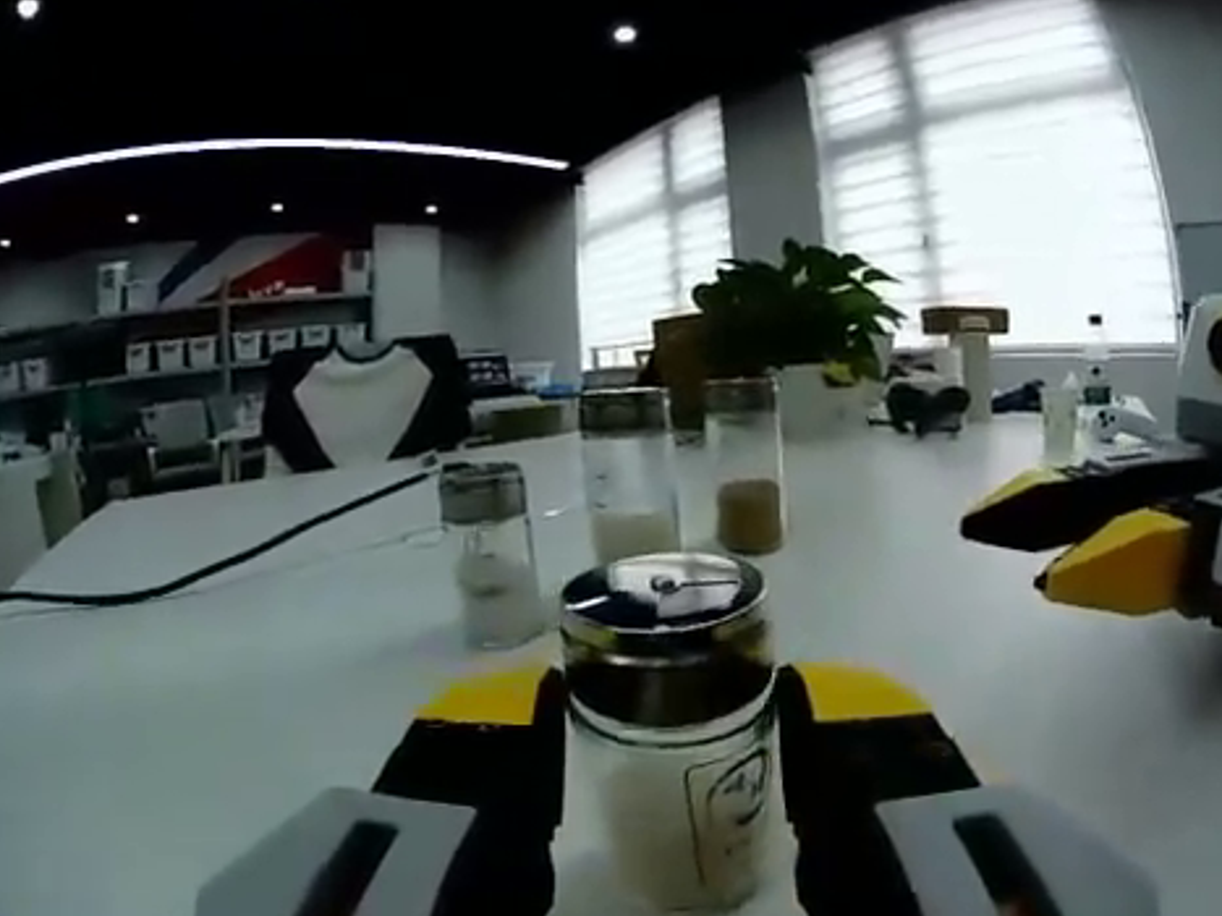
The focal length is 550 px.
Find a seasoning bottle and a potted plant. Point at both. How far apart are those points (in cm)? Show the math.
Seasoning bottle: at (744, 430), depth: about 38.0 cm
Potted plant: at (807, 315), depth: about 94.7 cm
Gap in the image plane: about 27.5 cm
Depth gap = 94.7 - 38.0 = 56.7 cm
Total distance = sqrt(gap in the image plane^2 + depth gap^2) = sqrt(27.5^2 + 56.7^2) = 63.0 cm
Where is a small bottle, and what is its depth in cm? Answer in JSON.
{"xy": [482, 495], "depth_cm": 25.5}
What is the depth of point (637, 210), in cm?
378.1
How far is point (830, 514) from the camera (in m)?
0.475
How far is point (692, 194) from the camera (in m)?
3.372
